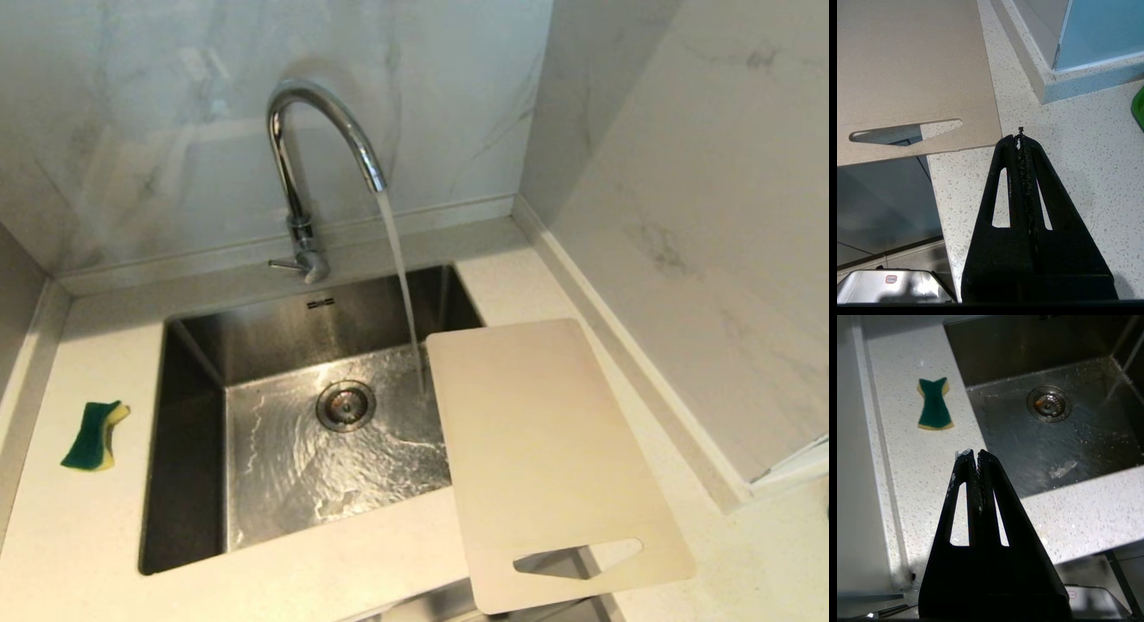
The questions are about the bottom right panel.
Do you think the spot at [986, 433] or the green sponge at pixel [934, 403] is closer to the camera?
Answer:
The green sponge at pixel [934, 403].
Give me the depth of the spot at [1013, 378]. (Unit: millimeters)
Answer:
About 773 mm.
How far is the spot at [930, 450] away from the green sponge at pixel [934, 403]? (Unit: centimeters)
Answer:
About 7.9 cm.
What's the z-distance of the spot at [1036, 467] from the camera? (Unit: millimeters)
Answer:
About 696 mm.
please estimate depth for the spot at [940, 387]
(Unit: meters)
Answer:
About 0.469 m.
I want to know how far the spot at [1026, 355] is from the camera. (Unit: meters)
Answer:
About 0.731 m.
